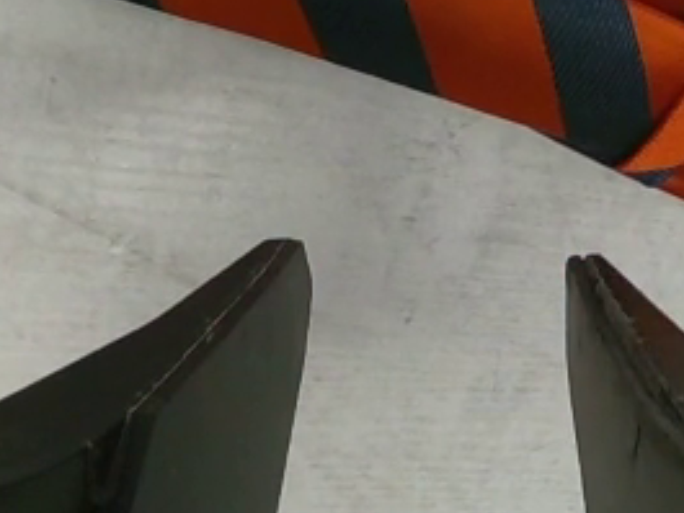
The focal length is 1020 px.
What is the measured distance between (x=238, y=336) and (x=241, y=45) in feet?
0.320

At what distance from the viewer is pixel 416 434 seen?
25.6 cm

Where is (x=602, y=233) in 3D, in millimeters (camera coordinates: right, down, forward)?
(63, -6, 240)

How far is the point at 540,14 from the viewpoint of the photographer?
0.662 ft

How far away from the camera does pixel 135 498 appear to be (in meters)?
0.083

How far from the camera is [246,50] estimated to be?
19.8cm

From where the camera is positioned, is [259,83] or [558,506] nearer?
[259,83]

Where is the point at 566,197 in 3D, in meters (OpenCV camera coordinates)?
(0.052, -0.014, 0.233)

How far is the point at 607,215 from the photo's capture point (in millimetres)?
238

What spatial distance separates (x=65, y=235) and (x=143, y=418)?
0.416 feet

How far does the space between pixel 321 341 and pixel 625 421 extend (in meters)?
0.144

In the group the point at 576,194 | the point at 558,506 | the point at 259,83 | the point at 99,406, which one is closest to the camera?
the point at 99,406

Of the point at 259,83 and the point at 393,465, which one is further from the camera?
the point at 393,465

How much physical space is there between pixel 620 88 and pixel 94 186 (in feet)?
0.364

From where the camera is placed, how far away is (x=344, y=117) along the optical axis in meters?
0.210

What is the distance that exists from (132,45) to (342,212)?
5.7 cm

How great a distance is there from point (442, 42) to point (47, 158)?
8.0 cm

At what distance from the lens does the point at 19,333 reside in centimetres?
21.6

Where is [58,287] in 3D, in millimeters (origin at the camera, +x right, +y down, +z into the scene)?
(-56, 6, 213)

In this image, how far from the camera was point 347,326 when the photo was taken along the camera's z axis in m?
0.235

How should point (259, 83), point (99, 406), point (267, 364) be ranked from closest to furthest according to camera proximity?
1. point (99, 406)
2. point (267, 364)
3. point (259, 83)

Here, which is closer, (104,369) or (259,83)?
(104,369)

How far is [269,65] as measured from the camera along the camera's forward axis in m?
0.200
